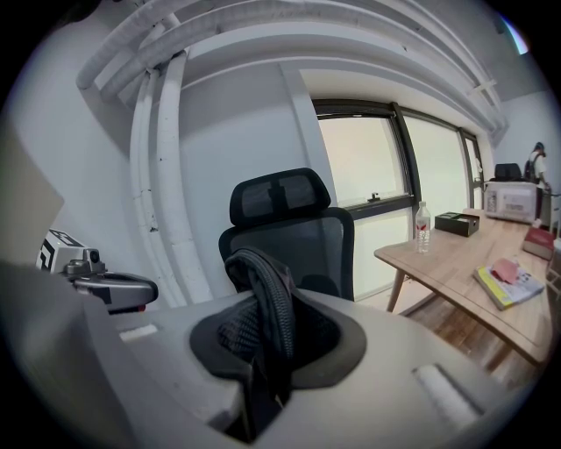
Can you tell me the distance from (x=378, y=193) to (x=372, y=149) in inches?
14.36

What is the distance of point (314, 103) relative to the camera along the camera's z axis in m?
0.785

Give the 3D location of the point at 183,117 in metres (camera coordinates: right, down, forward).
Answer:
(-0.557, -0.609, 0.530)

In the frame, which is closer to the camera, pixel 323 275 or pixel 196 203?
pixel 323 275

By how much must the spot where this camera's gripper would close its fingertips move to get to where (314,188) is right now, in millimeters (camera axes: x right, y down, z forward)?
(122, -175, 336)

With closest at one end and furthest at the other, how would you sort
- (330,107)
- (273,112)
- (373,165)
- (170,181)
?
(170,181) → (273,112) → (330,107) → (373,165)

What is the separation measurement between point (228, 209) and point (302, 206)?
14.20 inches

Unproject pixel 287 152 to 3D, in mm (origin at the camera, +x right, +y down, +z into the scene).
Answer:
(32, -337, 581)

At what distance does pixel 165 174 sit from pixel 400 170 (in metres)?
1.580

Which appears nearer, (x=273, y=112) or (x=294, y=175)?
(x=294, y=175)

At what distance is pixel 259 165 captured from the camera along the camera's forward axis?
0.587 m

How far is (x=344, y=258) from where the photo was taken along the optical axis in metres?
0.469

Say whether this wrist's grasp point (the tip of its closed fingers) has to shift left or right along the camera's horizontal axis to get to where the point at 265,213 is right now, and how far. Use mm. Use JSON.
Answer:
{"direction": "left", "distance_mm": 53}

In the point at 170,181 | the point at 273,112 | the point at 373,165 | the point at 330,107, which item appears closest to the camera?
the point at 170,181

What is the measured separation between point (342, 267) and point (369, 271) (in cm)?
82.8

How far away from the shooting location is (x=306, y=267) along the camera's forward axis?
47.8 centimetres

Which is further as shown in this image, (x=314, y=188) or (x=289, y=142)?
(x=289, y=142)

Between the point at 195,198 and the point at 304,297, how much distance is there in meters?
0.710

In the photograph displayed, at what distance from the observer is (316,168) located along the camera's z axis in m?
0.566

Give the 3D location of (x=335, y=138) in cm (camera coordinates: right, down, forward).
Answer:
(40.4, -63.7, 84.8)

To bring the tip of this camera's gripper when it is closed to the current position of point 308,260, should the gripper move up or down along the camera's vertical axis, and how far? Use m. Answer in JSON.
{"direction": "down", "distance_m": 0.087}

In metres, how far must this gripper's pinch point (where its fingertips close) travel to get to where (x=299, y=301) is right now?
0.028

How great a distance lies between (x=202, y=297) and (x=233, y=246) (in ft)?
0.796

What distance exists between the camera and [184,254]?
0.411 m

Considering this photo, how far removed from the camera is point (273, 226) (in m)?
0.502

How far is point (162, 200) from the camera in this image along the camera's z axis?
37.5cm

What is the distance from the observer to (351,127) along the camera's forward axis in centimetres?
83.1
